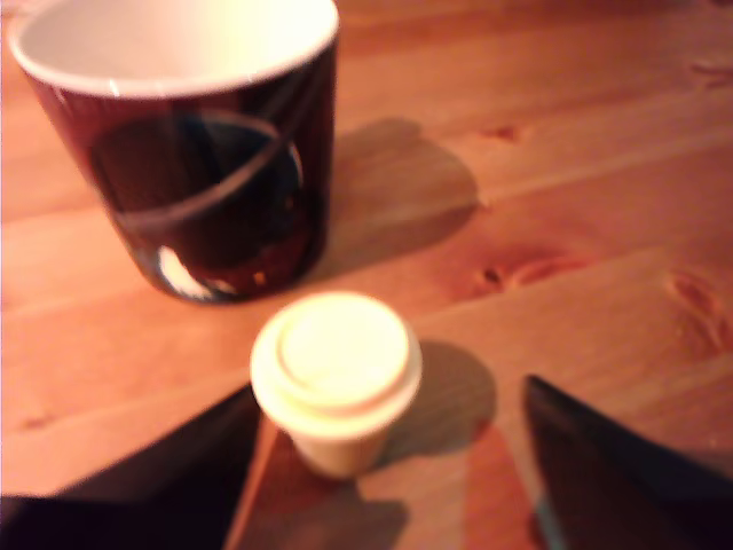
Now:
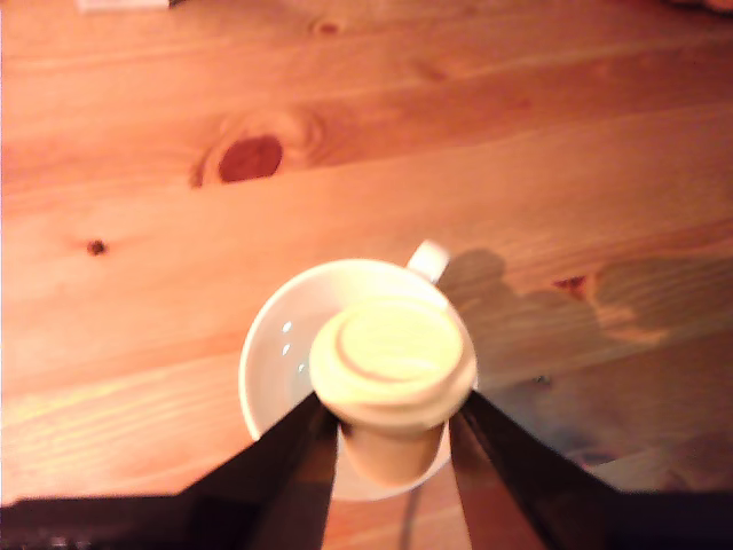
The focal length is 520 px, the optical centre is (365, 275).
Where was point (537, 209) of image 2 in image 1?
[448, 87]
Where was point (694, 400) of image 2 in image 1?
[678, 206]
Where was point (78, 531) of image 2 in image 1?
on the gripper
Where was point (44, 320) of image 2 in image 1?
out of view
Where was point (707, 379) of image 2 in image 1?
[685, 188]
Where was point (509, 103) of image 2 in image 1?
[406, 33]
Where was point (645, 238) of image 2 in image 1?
[569, 97]
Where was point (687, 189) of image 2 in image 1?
[602, 66]
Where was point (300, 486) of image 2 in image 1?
on the gripper
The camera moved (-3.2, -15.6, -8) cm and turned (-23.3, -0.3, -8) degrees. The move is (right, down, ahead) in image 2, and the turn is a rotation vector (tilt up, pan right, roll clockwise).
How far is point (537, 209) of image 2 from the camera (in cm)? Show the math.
Same point in image 1: (448, 87)
Lens distortion: small
Corrected for the turn = (448, 87) rotated by (23.3, 0.3, 8) degrees = (525, -192)
Parallax in y = -192 - 209 = -401 px
Pixels from centre = -192 - 275 = -467 px
Depth = (focal length * move down - pixels from centre * move ahead) / parallax = (520 * (-15.6) - (-467) * (-8)) / (-401) = (-8112 - 3736) / (-401) = -11848 / (-401) = 29.5 cm
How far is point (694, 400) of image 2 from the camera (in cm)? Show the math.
Same point in image 1: (678, 206)
Lens distortion: small
Corrected for the turn = (678, 206) rotated by (23.3, 0.3, 8) degrees = (747, 19)
Parallax in y = 19 - 400 = -381 px
Pixels from centre = 19 - 275 = -256 px
Depth = (focal length * move down - pixels from centre * move ahead) / parallax = (520 * (-15.6) - (-256) * (-8)) / (-381) = (-8112 - 2048) / (-381) = -10160 / (-381) = 26.7 cm
